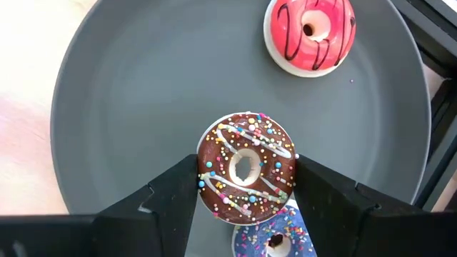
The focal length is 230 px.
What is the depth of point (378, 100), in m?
0.142
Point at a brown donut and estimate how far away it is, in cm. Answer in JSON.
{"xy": [245, 200], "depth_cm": 9.7}
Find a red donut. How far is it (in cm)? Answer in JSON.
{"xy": [310, 26], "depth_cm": 12.2}
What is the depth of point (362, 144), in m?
0.145
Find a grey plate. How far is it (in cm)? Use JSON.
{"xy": [168, 66], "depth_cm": 12.6}
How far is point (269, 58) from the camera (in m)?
0.133
